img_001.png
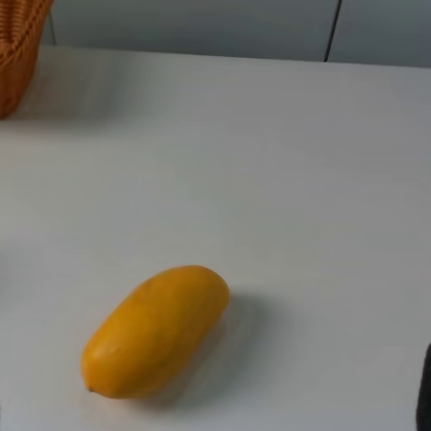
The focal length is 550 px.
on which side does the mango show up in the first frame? left
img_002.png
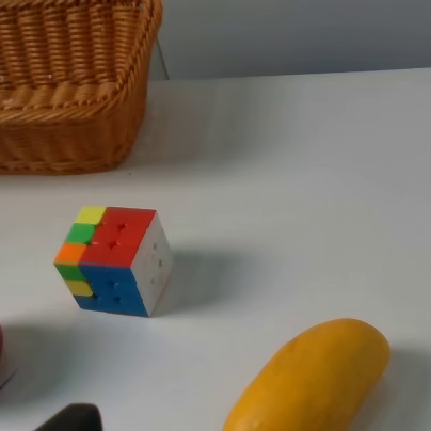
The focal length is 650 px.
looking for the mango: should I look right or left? right
